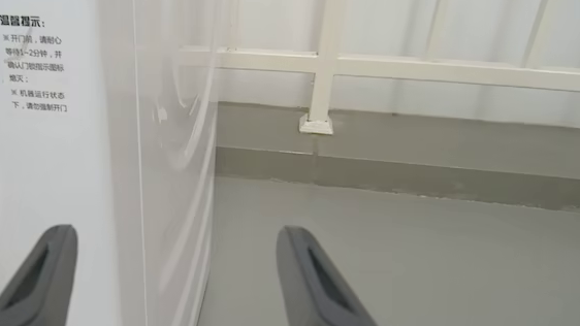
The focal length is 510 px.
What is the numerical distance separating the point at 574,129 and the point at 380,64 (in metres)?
0.521

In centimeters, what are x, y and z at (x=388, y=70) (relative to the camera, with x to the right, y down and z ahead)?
(19.3, -19.1, 111.6)

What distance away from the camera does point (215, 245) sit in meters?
0.870

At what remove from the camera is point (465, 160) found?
3.748ft

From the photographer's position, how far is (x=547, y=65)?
3.996 ft

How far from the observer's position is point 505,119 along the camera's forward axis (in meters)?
1.321

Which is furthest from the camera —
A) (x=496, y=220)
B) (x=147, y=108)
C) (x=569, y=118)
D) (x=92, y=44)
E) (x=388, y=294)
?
(x=569, y=118)

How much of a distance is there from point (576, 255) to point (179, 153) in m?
0.849

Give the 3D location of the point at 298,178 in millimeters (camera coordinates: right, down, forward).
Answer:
(13, 34, 1106)

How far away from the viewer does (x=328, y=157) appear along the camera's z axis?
1.088 metres

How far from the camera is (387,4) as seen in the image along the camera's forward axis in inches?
45.11

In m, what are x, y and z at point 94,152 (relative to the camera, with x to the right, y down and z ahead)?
(-0.097, -0.005, 0.237)

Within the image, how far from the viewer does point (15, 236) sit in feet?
0.860

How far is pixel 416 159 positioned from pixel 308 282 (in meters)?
1.063

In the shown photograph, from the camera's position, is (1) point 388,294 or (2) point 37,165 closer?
(2) point 37,165

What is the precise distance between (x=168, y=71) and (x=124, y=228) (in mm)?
129

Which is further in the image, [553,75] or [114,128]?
[553,75]

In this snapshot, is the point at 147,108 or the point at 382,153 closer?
the point at 147,108

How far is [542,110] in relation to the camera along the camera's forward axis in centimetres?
131.3

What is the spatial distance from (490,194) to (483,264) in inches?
9.05

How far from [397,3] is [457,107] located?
0.305 meters

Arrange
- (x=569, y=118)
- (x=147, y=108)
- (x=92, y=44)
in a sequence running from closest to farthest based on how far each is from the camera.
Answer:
(x=92, y=44) → (x=147, y=108) → (x=569, y=118)

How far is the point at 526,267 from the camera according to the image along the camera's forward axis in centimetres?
96.6
